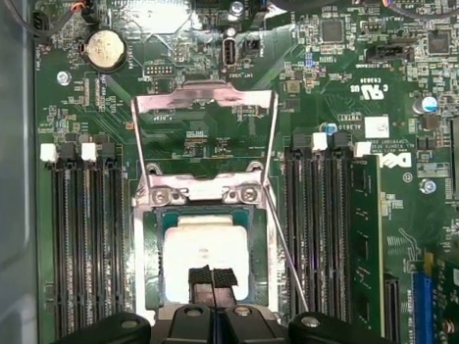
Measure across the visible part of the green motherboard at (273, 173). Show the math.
Real size ~ 22.6 cm
Opposite edges: (38, 171), (454, 176)
Size in the image = sqrt((454 - 38)**2 + (176 - 171)**2) = 416 px
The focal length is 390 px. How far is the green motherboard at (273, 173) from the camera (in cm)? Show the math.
Distance = focal length * real size / size in the image = 390 * 22.6 / 416 = 21.2 cm
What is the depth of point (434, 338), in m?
0.195
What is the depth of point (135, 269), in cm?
20.7
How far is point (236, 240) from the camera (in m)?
0.201
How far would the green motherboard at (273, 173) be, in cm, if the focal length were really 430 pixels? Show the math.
Distance = focal length * real size / size in the image = 430 * 22.6 / 416 = 23.4 cm
